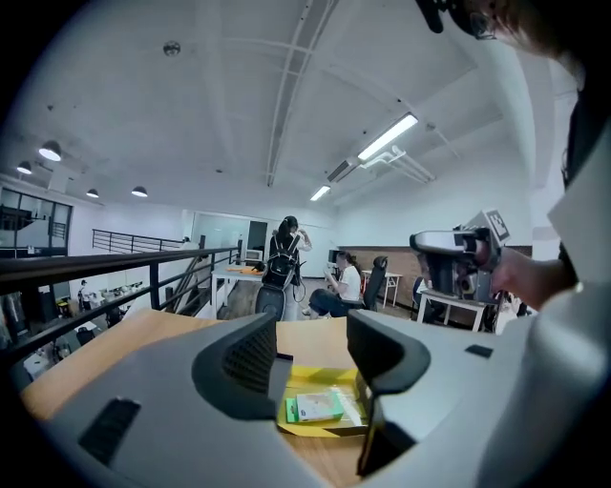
If I'm looking through this camera, how far away is the spot at pixel (x=315, y=352) (cm)? Reply in plain English.
=> Looks like 47 cm.
If I'm looking through this camera, how far away is the spot at pixel (x=350, y=180) (cm)? Reply in plain English.
=> Looks like 312 cm.
If I'm looking through this camera, how far away is the spot at pixel (x=393, y=302) (cm)? Reply in plain English.
=> Looks like 293 cm.
